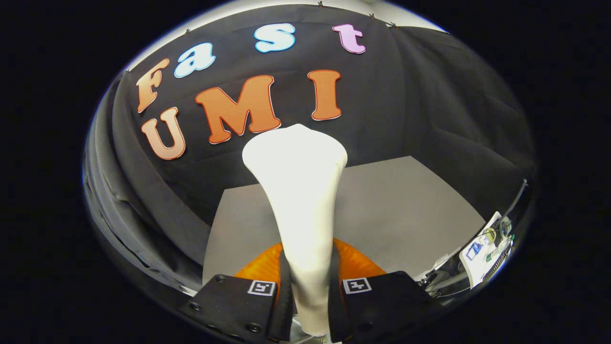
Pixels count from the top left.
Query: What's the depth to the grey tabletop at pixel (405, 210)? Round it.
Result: 22 cm
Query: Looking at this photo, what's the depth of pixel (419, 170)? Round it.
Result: 32 cm
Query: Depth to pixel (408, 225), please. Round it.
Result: 19 cm
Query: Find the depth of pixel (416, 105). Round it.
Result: 76 cm
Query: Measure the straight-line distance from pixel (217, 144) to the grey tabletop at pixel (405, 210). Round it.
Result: 80 cm
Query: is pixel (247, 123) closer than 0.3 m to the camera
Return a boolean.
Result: False
